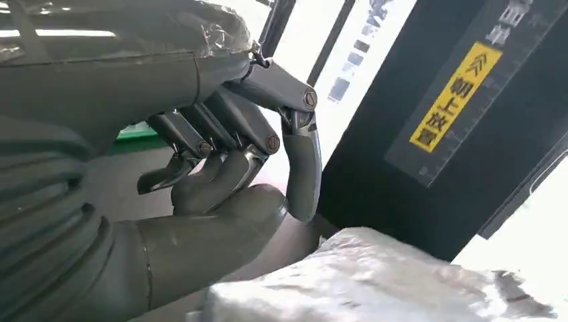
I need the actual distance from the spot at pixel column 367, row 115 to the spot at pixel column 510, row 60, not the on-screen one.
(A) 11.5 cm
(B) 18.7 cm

A

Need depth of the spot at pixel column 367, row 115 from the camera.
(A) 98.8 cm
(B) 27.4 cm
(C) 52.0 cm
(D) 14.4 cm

B

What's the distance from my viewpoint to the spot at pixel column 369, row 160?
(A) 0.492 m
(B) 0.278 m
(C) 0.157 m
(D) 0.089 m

B

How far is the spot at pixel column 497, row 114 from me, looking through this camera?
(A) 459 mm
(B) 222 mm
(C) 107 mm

B

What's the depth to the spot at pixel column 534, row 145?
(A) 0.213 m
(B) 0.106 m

A

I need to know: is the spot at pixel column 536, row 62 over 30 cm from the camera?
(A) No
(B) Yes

A

